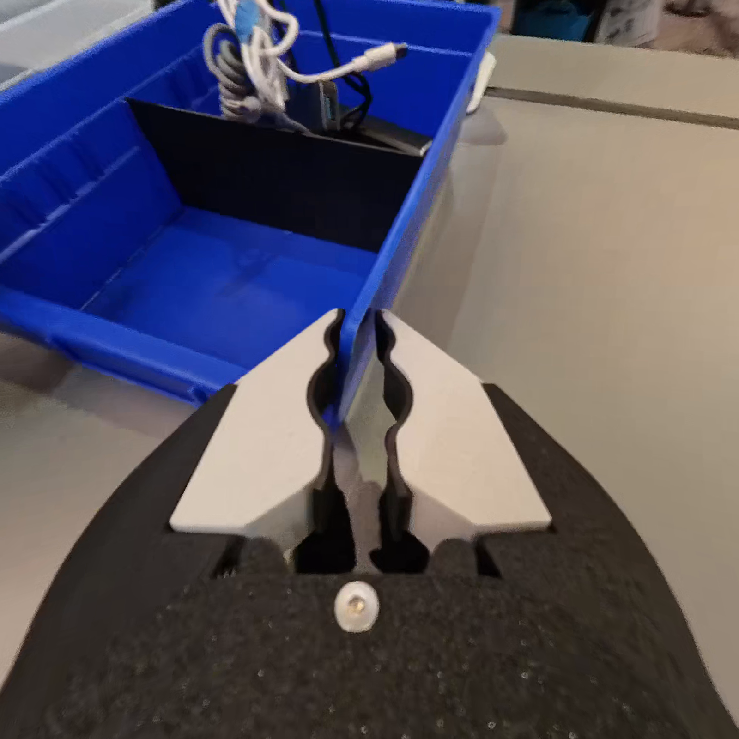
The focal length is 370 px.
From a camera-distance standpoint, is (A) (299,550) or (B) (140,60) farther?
(B) (140,60)

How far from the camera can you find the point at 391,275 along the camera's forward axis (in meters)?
0.152

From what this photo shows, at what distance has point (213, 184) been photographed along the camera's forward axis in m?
0.253

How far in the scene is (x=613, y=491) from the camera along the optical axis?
7.25 inches

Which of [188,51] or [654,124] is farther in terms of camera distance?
[654,124]

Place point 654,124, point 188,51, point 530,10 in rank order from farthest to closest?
point 530,10 → point 654,124 → point 188,51

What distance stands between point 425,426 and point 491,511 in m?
0.022

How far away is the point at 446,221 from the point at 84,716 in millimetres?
298

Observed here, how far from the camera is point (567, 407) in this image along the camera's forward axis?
0.675ft

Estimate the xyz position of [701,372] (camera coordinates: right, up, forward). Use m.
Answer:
(0.190, -0.001, 0.217)

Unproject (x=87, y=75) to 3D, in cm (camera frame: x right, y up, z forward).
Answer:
(-16.2, 16.9, 20.2)

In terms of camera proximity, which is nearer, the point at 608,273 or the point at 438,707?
the point at 438,707

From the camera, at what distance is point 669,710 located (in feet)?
0.153

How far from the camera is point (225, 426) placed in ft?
0.272

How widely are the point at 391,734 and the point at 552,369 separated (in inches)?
8.17

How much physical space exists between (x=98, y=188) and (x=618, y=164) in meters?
0.406

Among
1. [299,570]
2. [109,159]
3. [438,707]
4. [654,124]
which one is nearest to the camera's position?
[438,707]

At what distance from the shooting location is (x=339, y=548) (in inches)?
6.71

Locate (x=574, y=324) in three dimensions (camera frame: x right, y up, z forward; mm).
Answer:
(128, 29, 234)

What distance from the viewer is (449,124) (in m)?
0.172

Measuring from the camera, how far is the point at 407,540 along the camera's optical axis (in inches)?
6.76

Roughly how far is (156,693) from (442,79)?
349 millimetres

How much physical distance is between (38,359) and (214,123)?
0.174 metres
